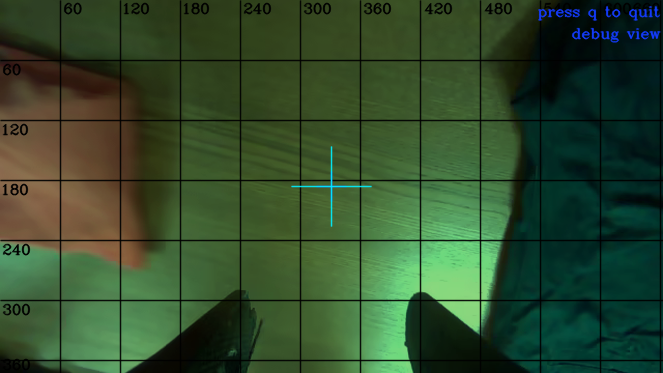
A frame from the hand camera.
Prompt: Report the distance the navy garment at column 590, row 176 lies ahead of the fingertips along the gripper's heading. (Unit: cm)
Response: about 16.1 cm

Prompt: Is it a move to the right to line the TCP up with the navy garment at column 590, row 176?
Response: yes

